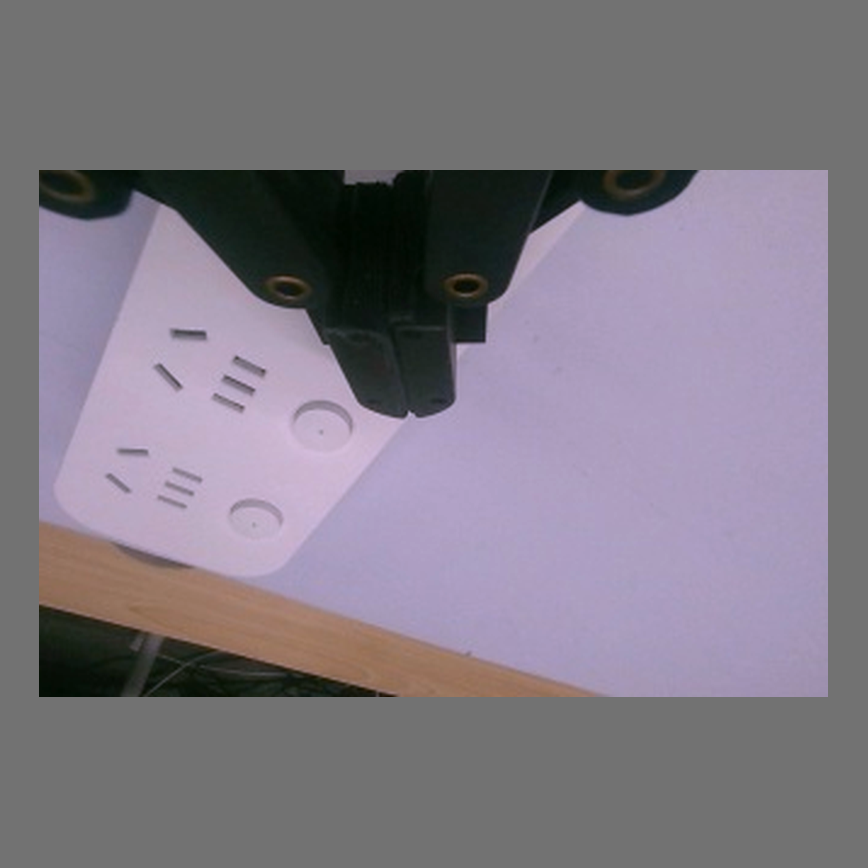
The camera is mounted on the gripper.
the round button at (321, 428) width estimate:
0.6 inches
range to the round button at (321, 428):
5.2 inches
